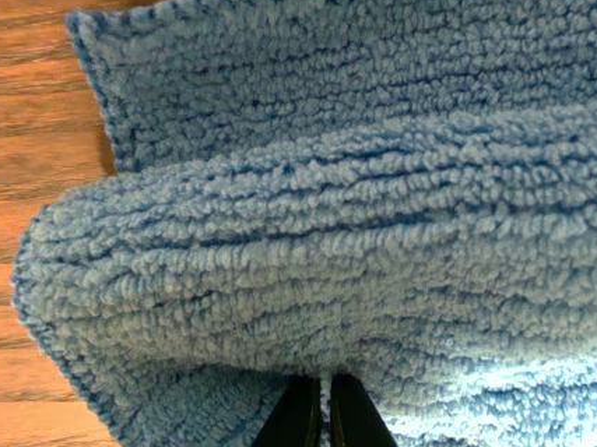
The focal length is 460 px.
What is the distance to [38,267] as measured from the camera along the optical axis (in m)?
0.07

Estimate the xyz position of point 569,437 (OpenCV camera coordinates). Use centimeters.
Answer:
(5.6, 4.4, 8.9)

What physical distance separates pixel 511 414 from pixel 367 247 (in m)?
0.05

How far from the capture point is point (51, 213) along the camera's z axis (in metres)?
0.08

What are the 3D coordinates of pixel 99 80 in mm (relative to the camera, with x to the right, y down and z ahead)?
(-30, -22, 71)

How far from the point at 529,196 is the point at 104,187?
6.6 cm

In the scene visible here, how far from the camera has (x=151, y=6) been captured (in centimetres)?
6.7

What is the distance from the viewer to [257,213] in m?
0.07

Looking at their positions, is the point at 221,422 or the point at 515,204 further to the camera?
the point at 221,422

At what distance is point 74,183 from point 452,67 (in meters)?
0.07

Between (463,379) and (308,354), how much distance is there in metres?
0.03

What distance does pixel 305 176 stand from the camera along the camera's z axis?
0.07 m

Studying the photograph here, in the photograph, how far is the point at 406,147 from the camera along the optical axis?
67 mm

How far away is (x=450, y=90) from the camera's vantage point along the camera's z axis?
0.230 feet

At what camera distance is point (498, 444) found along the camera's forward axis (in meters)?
0.09

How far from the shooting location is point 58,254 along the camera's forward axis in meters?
0.07

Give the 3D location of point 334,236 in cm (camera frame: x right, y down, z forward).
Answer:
(0.5, 0.2, 6.7)
